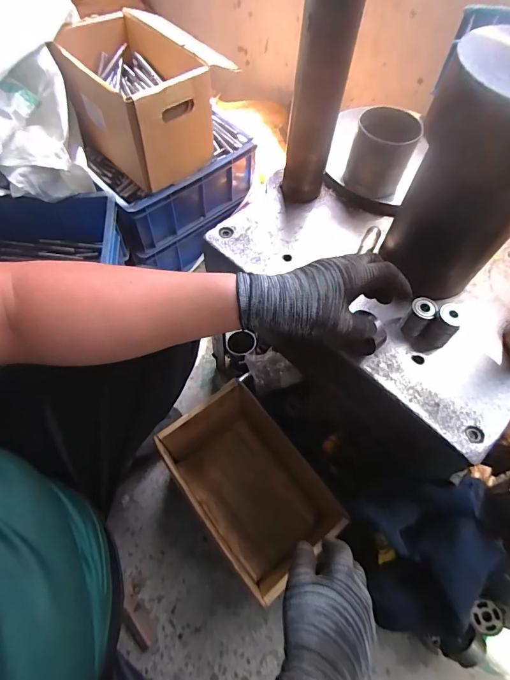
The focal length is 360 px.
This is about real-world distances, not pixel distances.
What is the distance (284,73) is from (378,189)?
785 millimetres

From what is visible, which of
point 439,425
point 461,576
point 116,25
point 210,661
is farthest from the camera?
point 116,25

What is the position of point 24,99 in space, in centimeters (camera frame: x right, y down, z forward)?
(-40.3, -42.1, 63.8)

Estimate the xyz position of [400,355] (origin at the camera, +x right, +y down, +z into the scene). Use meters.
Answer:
(0.183, 0.020, 0.457)

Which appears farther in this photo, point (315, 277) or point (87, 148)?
point (87, 148)

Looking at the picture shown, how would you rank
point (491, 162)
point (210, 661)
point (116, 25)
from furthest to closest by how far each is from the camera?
point (116, 25), point (210, 661), point (491, 162)

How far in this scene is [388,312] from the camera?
48.3 centimetres

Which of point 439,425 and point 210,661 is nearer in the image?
point 439,425

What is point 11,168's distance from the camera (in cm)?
63.6

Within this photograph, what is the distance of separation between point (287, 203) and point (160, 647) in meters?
0.787

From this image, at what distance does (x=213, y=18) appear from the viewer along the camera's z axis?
1.120 metres

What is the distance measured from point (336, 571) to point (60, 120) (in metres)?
0.829

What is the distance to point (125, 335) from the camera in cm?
36.8

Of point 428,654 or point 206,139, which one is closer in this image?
point 428,654

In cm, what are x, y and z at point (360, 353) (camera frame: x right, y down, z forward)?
(12.8, 1.7, 44.3)

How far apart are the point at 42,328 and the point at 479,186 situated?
43.8 centimetres

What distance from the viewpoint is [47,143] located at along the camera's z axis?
2.125 feet

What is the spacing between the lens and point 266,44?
1.083 m

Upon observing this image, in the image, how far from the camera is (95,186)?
778 mm

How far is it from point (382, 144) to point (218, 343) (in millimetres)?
476

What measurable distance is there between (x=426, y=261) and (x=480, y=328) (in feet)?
0.395

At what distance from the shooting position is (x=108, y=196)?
2.527ft

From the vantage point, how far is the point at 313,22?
15.18 inches
